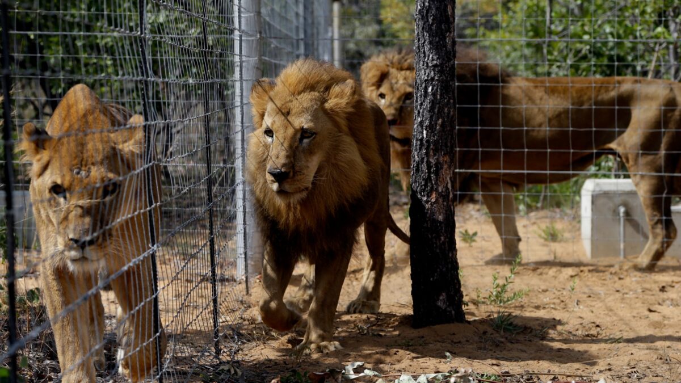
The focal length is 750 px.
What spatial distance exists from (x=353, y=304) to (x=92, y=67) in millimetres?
3702

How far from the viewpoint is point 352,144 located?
4520mm

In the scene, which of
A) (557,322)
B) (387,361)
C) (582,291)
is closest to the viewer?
(387,361)

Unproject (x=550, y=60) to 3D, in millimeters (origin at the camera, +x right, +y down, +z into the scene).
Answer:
(2767, -1718, 9828)

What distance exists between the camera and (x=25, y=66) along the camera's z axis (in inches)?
316

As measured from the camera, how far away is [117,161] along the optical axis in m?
3.30

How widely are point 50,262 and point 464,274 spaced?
4378 mm

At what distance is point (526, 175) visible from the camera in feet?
25.1

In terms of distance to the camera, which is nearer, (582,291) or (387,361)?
(387,361)

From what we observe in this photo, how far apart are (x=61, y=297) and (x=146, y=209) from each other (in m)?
0.72

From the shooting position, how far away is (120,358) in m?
3.31

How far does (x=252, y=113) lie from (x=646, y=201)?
4385 mm

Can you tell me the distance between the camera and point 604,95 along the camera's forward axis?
723 cm

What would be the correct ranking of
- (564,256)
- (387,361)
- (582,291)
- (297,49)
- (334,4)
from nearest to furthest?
(387,361) → (582,291) → (564,256) → (297,49) → (334,4)

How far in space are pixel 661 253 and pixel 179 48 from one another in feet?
17.8

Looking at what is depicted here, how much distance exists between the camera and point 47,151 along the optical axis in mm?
3213

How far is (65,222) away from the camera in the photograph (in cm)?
304

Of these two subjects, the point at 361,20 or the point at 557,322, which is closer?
the point at 557,322

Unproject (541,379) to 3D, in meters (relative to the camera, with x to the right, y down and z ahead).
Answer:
(1.07, 1.00, 3.96)

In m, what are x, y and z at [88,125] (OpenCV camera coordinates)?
(-1.11, -0.29, 3.30)

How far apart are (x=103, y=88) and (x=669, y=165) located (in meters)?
5.82

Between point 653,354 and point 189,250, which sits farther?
point 189,250

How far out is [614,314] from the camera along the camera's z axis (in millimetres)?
5684
